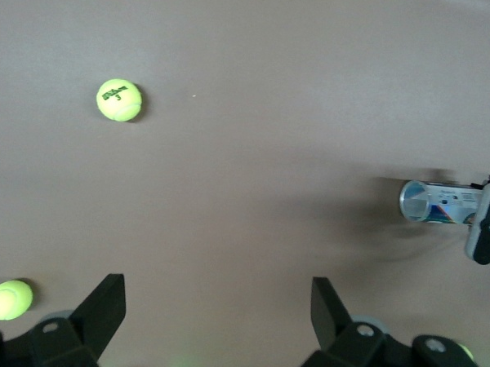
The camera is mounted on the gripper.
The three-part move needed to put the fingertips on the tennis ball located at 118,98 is 17.7 centimeters to the left, 15.3 centimeters up and 34.3 centimeters forward.
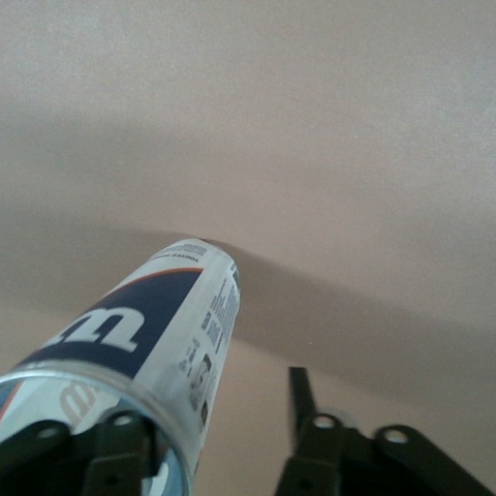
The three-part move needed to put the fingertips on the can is 2.6 centimeters to the left, 3.3 centimeters up and 3.1 centimeters back.
